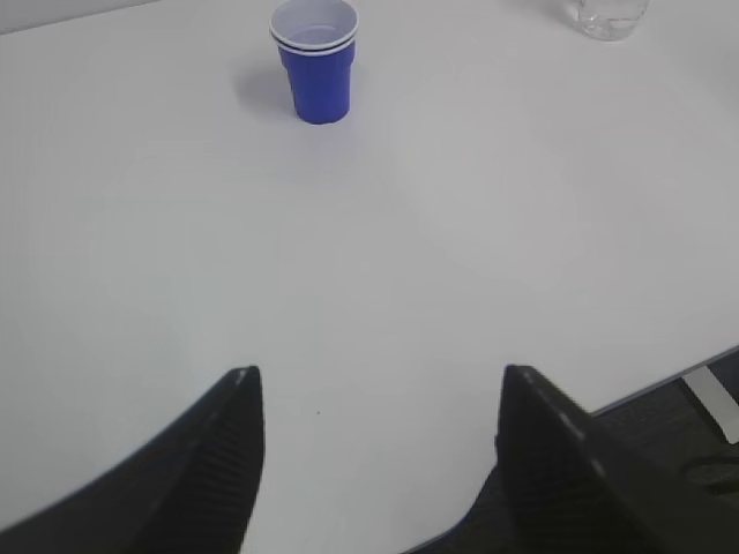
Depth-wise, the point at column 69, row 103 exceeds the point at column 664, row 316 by 125 millimetres.
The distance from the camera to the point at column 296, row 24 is 478 millimetres.
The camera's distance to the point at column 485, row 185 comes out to 470 millimetres.
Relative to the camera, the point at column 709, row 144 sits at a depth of 496 millimetres.
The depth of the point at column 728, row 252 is 432 millimetres.
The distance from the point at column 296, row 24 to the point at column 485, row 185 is 207 millimetres.
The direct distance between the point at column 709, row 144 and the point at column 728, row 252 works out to 116 millimetres.
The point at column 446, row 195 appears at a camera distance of 463 millimetres.
